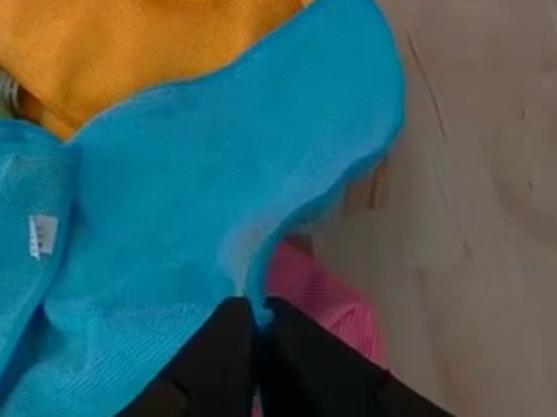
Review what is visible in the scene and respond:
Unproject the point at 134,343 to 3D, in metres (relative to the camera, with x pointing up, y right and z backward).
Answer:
(-0.061, -0.065, -0.272)

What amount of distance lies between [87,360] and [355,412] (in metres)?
0.24

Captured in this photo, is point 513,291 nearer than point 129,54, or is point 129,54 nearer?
point 513,291

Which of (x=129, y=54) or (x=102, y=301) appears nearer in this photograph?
(x=102, y=301)

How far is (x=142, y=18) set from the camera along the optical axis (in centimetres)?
34.7

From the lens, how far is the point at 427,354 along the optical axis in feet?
1.00

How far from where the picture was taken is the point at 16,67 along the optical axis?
352mm

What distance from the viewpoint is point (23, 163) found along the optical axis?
31.3cm

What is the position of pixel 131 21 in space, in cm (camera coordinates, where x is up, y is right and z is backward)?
(10.6, -8.4, -34.8)

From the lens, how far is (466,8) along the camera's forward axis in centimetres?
35.0

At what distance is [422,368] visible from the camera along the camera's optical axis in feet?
1.00

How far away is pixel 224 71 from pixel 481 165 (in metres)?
0.14

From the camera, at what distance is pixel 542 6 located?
1.118 ft

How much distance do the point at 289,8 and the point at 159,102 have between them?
0.284 ft

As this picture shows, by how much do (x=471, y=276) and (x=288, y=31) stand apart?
153mm

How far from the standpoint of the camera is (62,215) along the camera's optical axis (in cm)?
31.9

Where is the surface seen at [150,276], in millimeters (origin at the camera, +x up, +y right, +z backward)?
(-35, -66, -312)

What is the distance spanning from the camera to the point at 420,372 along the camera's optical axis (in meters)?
0.30

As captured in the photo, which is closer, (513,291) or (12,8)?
(513,291)

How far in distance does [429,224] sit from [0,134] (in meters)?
0.23

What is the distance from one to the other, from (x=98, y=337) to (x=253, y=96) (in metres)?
0.15
